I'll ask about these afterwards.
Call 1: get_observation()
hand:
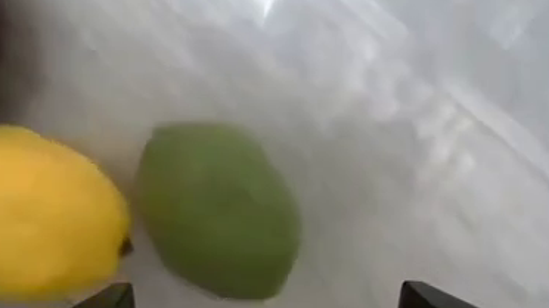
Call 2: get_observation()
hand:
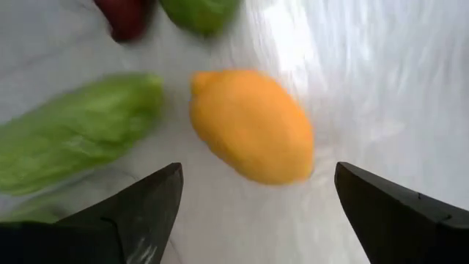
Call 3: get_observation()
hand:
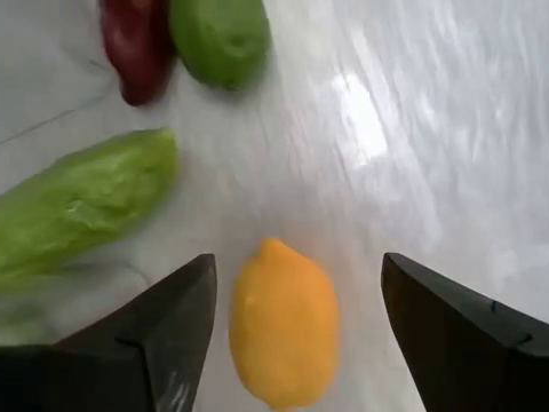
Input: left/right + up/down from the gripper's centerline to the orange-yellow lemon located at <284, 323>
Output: 0.3 centimetres to the left, then 3.9 centimetres down
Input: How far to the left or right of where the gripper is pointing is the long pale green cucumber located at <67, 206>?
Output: 10.1 centimetres to the left
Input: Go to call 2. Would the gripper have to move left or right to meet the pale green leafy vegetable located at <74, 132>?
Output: Left
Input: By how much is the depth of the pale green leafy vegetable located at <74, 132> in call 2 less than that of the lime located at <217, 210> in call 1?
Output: 4.5 centimetres
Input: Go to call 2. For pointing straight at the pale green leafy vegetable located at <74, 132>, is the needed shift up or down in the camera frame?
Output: Up
